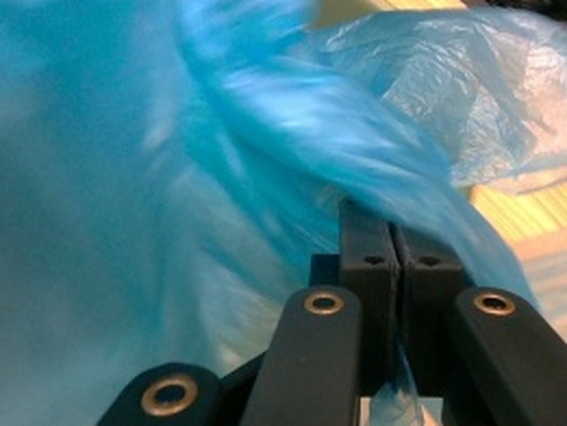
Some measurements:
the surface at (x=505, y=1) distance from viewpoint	146.2 centimetres
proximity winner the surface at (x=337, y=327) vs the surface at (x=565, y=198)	The surface at (x=337, y=327)
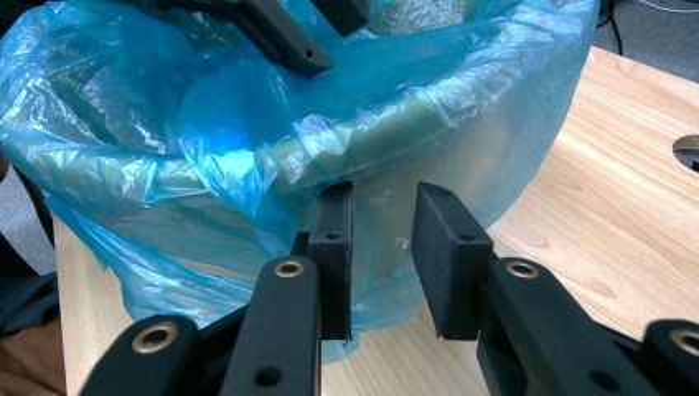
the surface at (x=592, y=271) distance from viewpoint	25.1 centimetres
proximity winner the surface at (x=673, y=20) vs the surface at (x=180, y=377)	The surface at (x=180, y=377)
